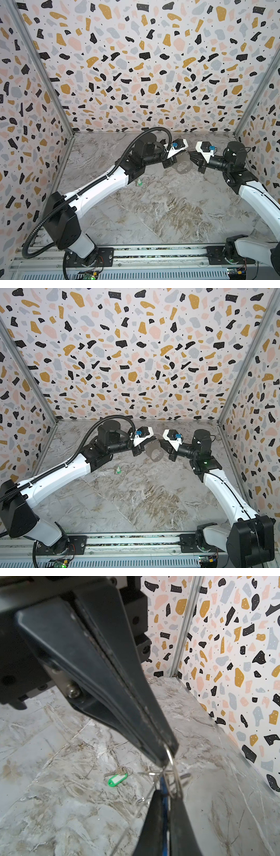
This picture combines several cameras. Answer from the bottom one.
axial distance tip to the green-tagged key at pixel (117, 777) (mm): 235
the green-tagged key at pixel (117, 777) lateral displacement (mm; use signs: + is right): -113
